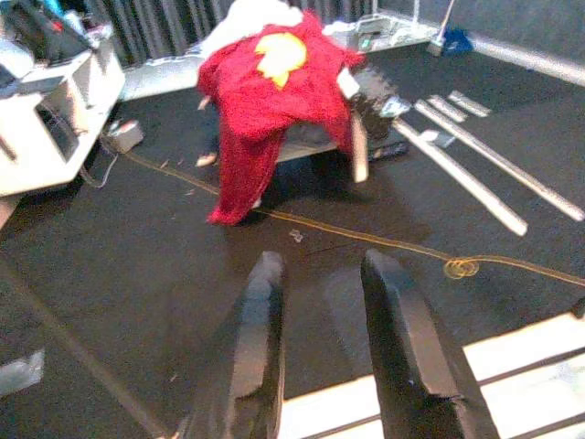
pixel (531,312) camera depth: 897 mm
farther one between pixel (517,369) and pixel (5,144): pixel (5,144)
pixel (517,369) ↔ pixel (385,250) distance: 435 mm
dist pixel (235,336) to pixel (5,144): 1684 mm
